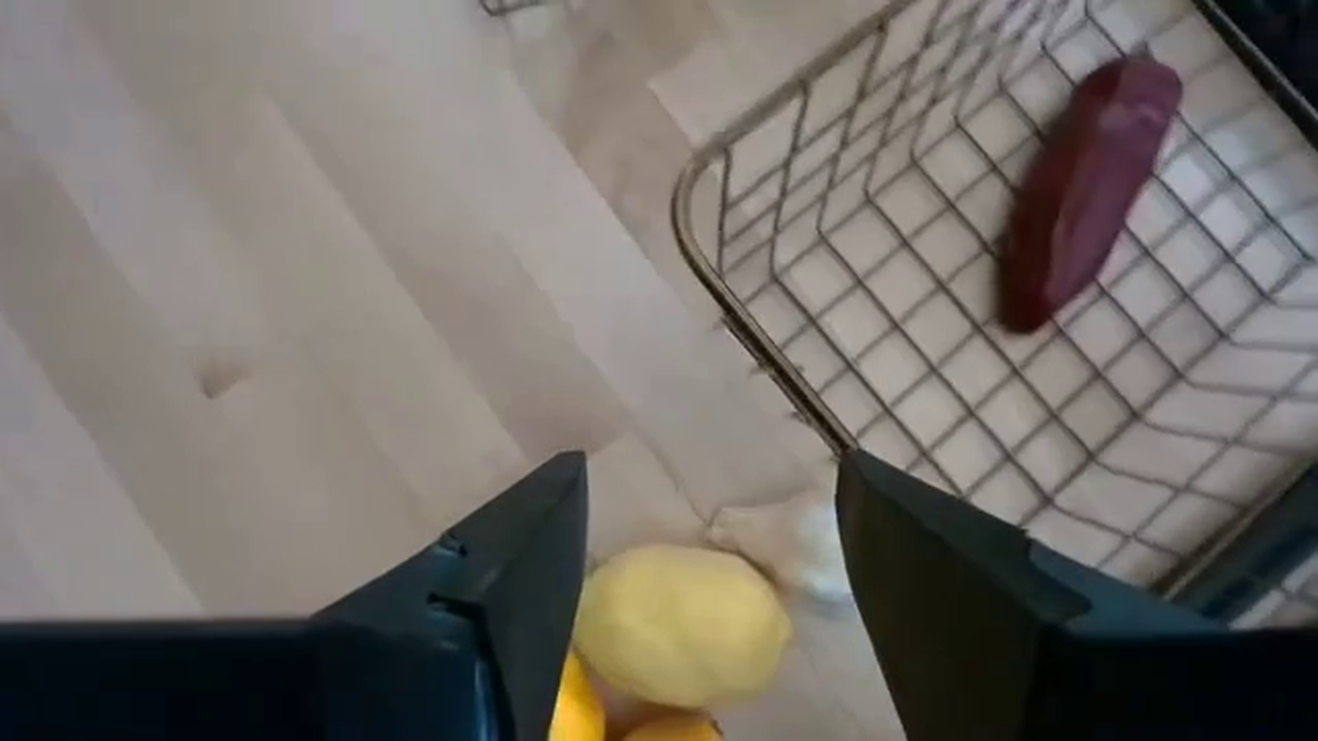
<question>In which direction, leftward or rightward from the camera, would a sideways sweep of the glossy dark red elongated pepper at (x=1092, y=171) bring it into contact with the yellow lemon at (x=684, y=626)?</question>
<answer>leftward</answer>
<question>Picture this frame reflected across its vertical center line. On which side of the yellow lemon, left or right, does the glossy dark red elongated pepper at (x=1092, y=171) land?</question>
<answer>left</answer>
